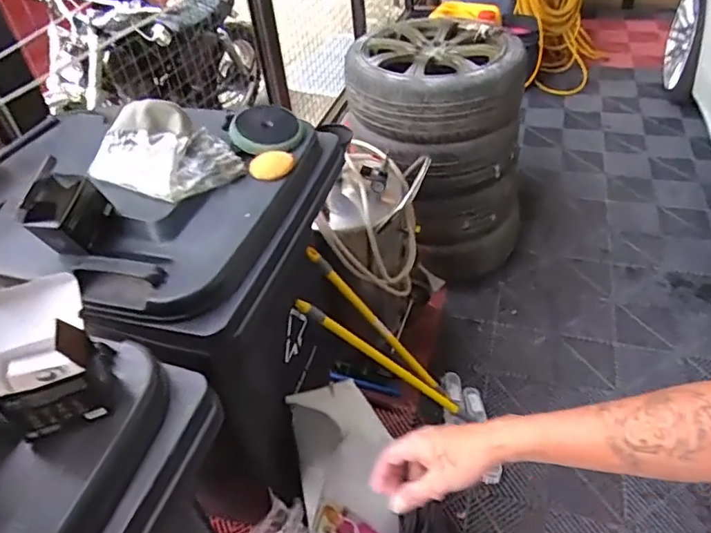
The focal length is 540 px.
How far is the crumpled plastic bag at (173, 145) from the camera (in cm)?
95.4
